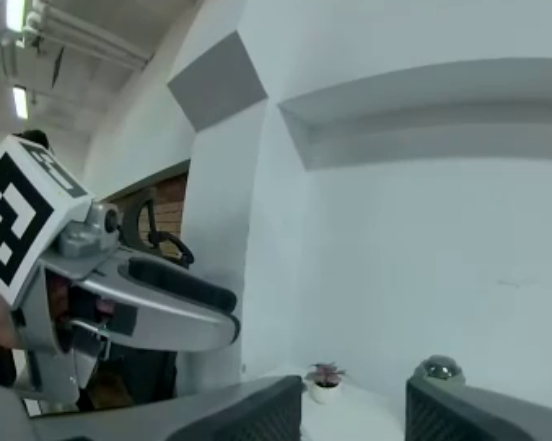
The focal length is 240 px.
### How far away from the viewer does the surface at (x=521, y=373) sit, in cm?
Roughly 27.4 cm from the viewpoint.

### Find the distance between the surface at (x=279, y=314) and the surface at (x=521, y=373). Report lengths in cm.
That's roughly 63.3 cm.

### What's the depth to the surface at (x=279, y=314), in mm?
Roughly 677 mm from the viewpoint.

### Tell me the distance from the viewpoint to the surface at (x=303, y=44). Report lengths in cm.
Roughly 66.3 cm.

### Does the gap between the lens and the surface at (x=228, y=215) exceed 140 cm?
no

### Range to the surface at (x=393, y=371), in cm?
I'd say 48.0 cm.

